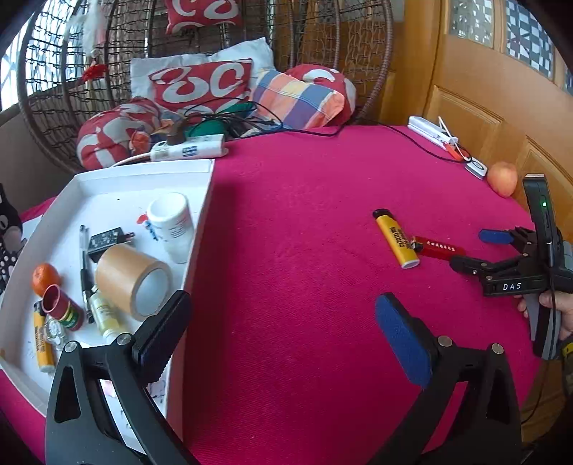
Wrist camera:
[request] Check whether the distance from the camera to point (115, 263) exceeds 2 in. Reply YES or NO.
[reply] YES
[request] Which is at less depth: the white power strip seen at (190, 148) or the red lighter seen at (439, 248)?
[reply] The red lighter
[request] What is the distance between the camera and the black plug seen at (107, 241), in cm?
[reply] Approximately 17.2 cm
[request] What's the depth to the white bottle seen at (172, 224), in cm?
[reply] Approximately 15.4 cm
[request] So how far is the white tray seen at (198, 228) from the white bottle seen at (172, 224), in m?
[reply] Approximately 0.027 m
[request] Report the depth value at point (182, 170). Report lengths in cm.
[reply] Approximately 25.5 cm
